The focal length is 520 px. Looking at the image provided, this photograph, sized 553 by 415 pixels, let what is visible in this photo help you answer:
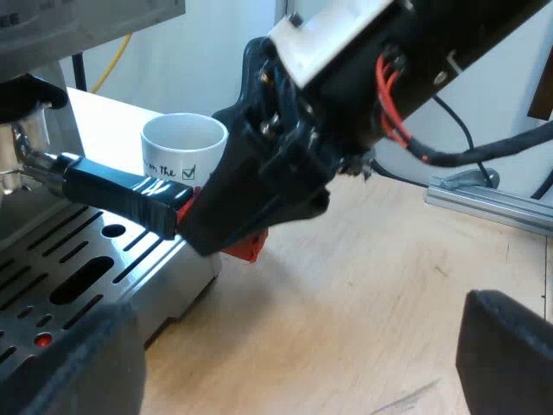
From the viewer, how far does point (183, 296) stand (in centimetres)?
41.2

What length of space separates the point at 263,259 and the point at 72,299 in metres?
0.184

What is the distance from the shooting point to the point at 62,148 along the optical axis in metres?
0.430

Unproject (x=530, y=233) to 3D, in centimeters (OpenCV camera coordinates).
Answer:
(26.9, 1.4, 57.5)

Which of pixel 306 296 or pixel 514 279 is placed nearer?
pixel 306 296

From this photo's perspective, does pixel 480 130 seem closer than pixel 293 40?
No

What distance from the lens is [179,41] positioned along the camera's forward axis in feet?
4.648

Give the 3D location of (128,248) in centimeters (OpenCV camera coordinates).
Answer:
(-12.1, 2.2, 40.9)

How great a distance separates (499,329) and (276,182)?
0.354ft

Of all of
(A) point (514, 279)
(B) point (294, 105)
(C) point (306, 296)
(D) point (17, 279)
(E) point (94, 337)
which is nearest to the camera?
(E) point (94, 337)

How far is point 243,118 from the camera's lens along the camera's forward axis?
229 mm

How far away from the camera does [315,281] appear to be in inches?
18.91

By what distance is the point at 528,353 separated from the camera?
0.292 ft

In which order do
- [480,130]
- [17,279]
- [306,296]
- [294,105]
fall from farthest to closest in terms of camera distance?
1. [480,130]
2. [306,296]
3. [17,279]
4. [294,105]

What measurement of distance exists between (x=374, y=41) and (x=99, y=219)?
301mm

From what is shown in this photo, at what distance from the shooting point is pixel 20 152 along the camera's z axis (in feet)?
0.980

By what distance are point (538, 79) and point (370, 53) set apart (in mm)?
1173

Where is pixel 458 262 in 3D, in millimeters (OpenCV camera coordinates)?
(173, 41, 523)

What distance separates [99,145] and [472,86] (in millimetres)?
991

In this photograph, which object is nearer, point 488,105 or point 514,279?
point 514,279

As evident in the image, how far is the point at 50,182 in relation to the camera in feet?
1.013

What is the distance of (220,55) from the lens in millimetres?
1395

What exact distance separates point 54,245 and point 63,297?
2.14 inches
